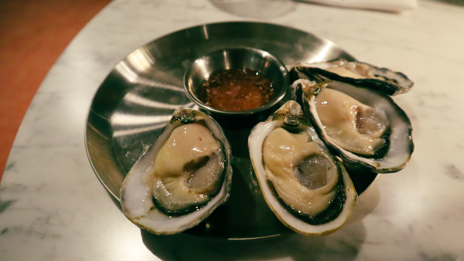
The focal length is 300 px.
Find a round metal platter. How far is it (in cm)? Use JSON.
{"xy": [163, 94], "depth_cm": 21.8}
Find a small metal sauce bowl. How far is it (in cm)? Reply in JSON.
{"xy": [236, 62], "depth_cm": 22.5}
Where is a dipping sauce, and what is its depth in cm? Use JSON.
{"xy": [236, 90], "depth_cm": 21.6}
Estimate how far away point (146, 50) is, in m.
0.240
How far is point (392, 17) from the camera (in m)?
0.294
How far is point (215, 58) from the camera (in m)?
0.221
